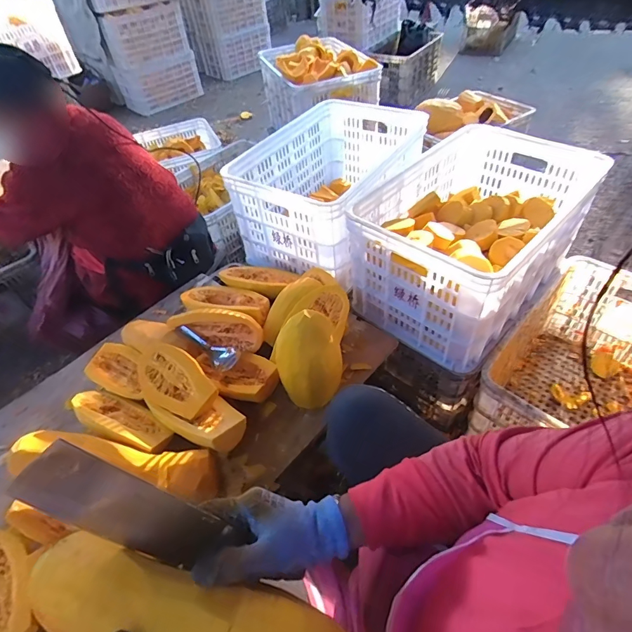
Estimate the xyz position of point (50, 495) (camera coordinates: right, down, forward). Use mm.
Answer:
(-227, 153, 344)

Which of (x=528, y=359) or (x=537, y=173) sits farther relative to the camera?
(x=528, y=359)

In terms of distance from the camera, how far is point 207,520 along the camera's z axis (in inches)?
14.72

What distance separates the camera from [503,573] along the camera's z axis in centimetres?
27.8

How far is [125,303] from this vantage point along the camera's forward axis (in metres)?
1.144

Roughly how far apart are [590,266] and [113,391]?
4.003ft

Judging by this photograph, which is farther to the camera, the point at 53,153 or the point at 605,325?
the point at 605,325

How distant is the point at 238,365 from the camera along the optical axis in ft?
2.872

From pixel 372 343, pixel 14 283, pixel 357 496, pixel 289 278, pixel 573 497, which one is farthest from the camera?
pixel 14 283

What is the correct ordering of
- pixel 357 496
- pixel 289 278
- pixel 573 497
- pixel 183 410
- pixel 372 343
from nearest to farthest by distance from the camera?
pixel 573 497 → pixel 357 496 → pixel 183 410 → pixel 372 343 → pixel 289 278

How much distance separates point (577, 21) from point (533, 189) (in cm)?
36.3

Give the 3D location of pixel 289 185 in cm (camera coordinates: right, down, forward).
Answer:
(-8.4, -40.8, 125.8)

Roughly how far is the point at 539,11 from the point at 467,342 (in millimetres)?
762

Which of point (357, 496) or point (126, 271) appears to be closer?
point (357, 496)

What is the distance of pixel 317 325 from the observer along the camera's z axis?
72.8cm

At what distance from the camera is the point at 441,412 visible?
1.035 m

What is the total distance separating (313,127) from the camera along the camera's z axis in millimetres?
1255

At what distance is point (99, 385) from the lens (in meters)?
0.882

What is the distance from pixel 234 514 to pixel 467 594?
0.682 feet

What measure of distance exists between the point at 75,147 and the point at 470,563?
1128mm

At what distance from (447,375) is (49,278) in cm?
115.8

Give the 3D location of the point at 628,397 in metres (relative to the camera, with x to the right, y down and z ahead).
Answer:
(0.835, 0.218, 1.075)

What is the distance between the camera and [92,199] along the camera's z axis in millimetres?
1027
